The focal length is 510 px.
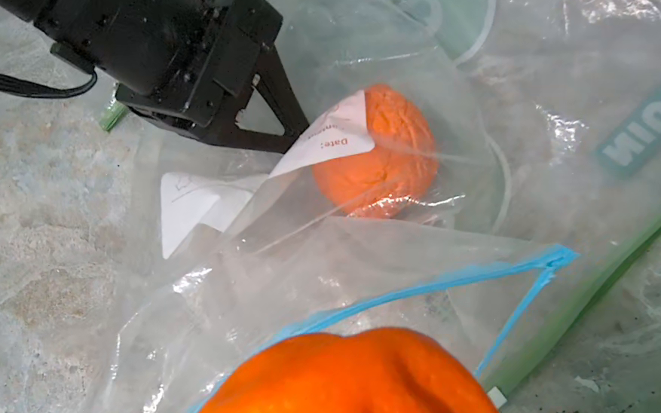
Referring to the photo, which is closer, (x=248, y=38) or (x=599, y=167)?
(x=248, y=38)

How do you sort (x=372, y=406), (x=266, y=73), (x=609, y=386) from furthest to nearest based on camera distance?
(x=266, y=73) → (x=609, y=386) → (x=372, y=406)

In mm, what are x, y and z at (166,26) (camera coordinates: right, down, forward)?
(-73, -74, 243)

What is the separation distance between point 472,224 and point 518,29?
0.470 ft

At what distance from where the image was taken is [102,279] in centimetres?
32.7

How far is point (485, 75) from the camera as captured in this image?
13.50 inches

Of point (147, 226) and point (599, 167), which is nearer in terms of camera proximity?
point (599, 167)

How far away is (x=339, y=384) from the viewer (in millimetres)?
81

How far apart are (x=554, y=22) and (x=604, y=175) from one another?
115mm

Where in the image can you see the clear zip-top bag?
[235,329]

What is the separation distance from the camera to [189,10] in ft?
0.822

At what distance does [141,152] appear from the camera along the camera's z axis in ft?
1.224

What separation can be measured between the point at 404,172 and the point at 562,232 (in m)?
0.095

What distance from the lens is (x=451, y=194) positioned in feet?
0.998

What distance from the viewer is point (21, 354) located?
31.1 cm

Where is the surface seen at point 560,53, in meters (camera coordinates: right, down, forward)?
(0.150, -0.090, 0.340)

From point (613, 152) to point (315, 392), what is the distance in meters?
0.283

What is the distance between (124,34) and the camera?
0.236 meters
